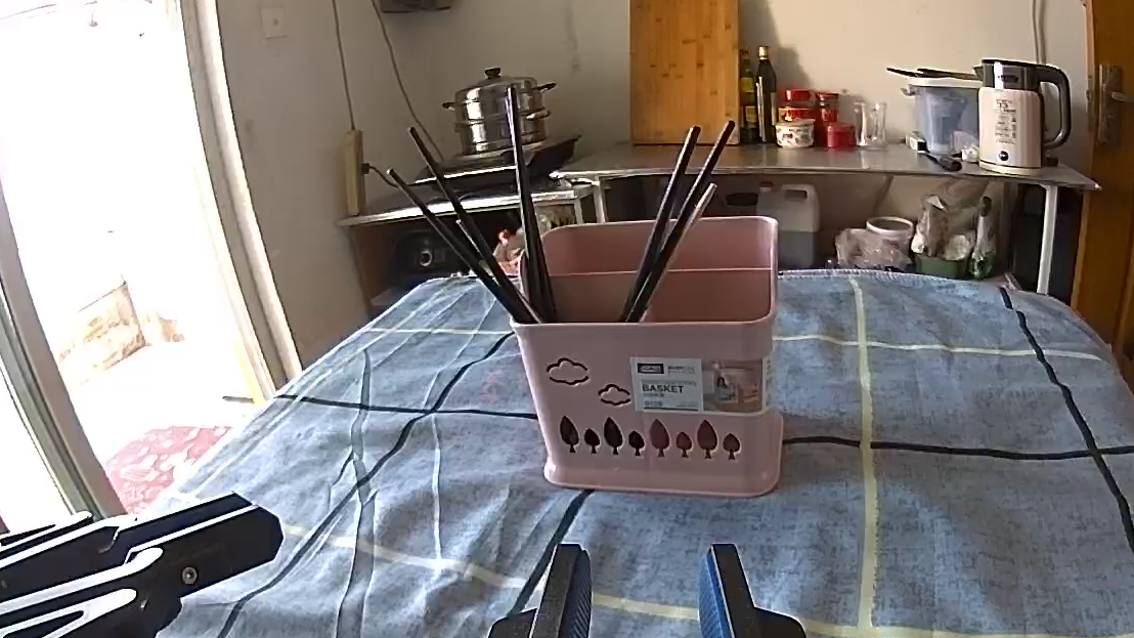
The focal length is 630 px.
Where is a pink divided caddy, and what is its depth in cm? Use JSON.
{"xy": [663, 400], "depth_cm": 35.0}
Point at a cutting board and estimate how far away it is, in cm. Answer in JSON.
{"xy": [686, 36], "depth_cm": 147.4}
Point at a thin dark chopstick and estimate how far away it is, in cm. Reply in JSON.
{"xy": [663, 257], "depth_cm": 30.6}
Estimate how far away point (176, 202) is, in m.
1.309
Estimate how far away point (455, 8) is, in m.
1.616
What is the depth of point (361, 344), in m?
0.645
